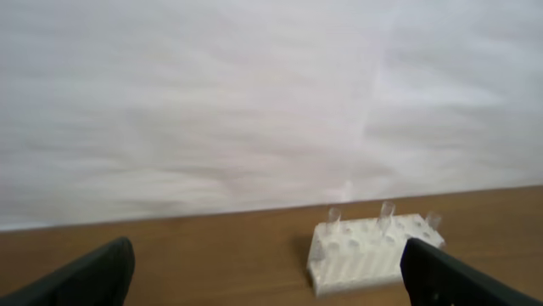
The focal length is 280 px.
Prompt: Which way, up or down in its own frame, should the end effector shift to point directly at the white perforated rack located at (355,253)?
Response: down

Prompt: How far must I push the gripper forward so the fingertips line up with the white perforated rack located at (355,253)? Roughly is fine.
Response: 8 inches

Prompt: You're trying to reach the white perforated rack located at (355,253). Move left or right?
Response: right

